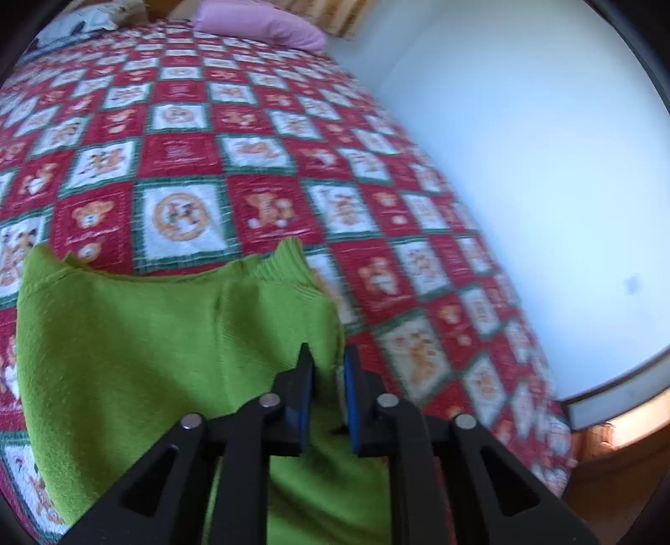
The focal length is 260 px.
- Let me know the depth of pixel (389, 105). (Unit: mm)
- 1474 millimeters
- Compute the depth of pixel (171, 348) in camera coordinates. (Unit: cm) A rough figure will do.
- 12 centimeters
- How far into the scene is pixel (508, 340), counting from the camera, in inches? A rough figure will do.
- 15 inches
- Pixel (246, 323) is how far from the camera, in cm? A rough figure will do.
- 13 centimeters
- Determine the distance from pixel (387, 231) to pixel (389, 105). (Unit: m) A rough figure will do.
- 1.73 meters
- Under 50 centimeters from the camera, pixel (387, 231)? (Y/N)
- Y
